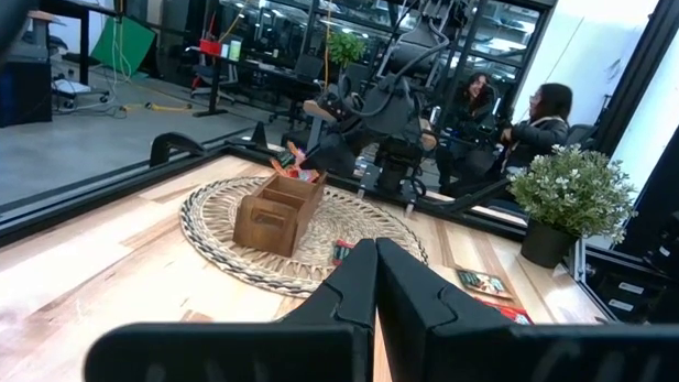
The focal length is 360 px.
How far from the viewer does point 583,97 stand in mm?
3652

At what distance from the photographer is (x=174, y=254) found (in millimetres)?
409

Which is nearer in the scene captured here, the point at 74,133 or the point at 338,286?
the point at 338,286

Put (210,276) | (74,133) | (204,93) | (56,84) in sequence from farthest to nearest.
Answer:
(204,93) → (56,84) → (74,133) → (210,276)

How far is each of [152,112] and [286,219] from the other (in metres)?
4.28

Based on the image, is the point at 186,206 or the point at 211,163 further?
the point at 211,163

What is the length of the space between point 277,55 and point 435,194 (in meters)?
3.79

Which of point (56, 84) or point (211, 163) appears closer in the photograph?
point (211, 163)

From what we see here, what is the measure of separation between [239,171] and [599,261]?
0.75 m

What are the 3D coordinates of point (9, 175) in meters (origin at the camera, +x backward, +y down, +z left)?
(-2.096, -0.090, 1.934)

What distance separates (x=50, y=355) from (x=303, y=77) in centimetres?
376.5

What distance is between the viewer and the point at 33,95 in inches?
111.47

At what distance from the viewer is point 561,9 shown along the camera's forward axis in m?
3.55

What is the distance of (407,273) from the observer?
0.08 m

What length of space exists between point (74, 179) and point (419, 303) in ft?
9.06

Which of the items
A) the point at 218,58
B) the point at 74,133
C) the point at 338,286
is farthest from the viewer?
the point at 218,58

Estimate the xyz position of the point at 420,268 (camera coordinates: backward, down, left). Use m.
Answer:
(-0.083, 0.018, -0.019)

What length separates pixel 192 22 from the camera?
14.087 feet

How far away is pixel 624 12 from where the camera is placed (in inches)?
135.11

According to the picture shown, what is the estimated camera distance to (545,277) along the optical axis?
1.978 feet

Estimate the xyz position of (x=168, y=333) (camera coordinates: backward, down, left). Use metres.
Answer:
(-0.036, 0.015, 0.017)

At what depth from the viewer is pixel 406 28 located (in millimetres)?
576

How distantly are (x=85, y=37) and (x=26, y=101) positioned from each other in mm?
1155
